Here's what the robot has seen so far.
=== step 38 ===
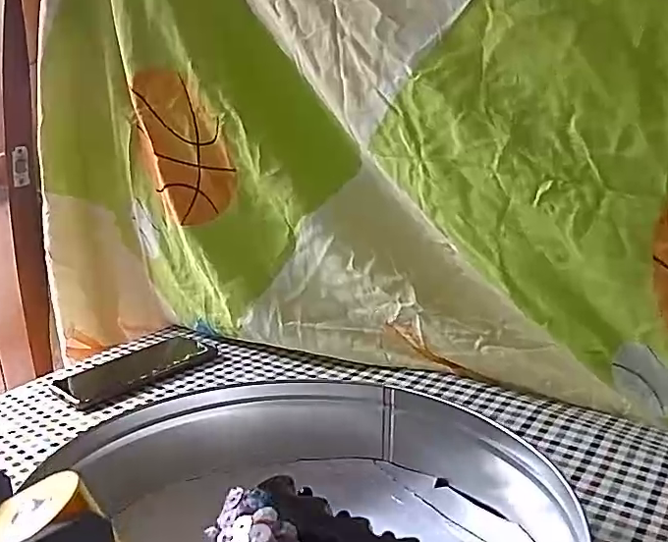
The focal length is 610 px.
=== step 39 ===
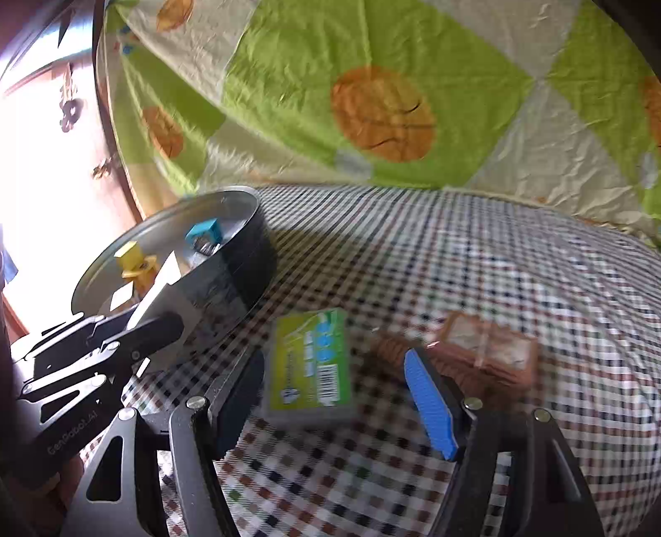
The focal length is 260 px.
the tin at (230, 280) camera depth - 19.1 centimeters
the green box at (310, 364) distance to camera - 13.8 centimeters
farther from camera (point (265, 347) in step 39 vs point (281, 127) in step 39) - point (281, 127) in step 39
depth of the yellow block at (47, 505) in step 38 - 15.0 centimeters
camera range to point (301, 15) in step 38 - 49.3 centimeters
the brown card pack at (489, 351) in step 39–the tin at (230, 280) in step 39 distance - 19.2 centimeters
